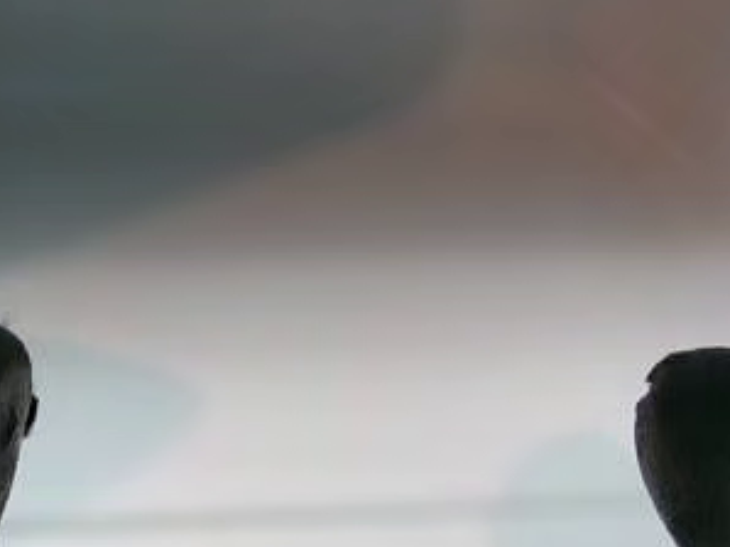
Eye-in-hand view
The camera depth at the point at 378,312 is 24 centimeters.
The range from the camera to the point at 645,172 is 28 centimeters.
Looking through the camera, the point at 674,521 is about 10 centimeters away.
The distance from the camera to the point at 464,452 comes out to 21 centimeters.
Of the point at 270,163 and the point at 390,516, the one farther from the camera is the point at 270,163.
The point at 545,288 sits 25 centimeters from the camera.
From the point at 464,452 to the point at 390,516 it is 2 centimeters.
